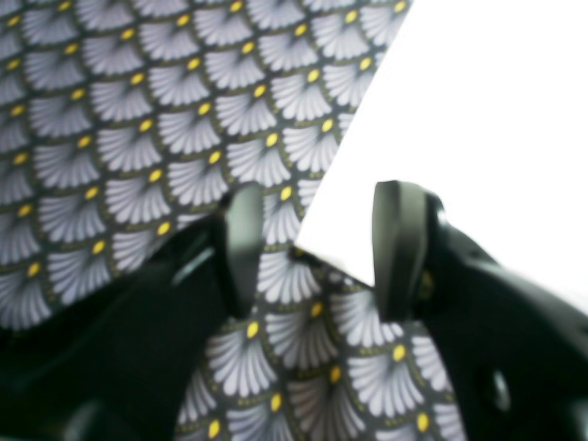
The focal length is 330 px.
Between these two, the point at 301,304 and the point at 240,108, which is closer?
the point at 301,304

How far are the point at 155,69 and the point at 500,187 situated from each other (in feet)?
0.592

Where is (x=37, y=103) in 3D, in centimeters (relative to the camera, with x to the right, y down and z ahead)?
(-12.7, -5.8, 17.5)

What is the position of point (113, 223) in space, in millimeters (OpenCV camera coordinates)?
(-81, 1, 157)

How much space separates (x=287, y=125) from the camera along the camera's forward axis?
164 millimetres

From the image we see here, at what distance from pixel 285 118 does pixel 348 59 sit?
0.047m

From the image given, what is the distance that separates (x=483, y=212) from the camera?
0.148 m

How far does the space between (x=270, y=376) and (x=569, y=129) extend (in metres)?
0.183

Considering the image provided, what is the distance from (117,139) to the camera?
167mm

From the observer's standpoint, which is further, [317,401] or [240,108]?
[240,108]

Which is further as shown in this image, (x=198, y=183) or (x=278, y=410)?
(x=198, y=183)

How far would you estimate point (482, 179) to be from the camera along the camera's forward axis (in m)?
0.151

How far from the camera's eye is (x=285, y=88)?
0.552ft

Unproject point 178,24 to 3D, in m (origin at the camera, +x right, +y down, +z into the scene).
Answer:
(-0.061, -0.104, 0.182)

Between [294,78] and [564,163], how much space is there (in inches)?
5.47

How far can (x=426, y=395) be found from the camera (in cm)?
13.2

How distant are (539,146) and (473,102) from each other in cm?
3.9

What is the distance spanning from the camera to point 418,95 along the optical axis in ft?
0.536

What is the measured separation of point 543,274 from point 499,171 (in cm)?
5.1

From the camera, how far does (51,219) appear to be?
160 millimetres

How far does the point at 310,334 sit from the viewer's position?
14.1 centimetres
